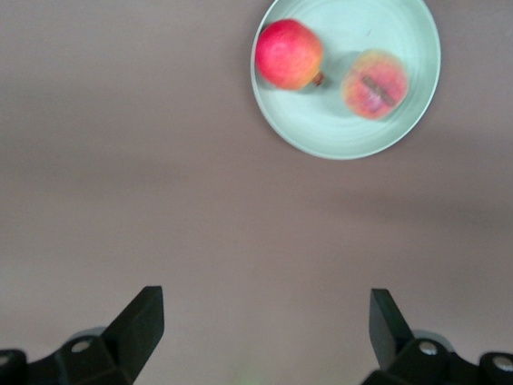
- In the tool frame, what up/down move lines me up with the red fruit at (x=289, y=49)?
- up 16.0 cm
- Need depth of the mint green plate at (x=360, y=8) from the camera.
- about 41.8 cm
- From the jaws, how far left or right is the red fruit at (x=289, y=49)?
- right 0.9 cm
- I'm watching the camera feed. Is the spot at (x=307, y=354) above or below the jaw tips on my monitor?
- below
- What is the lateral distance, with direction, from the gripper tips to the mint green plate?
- right 9.4 cm
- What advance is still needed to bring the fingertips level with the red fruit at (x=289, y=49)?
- about 22.7 cm
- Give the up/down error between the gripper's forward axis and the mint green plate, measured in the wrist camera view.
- up 22.0 cm
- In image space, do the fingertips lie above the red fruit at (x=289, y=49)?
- no
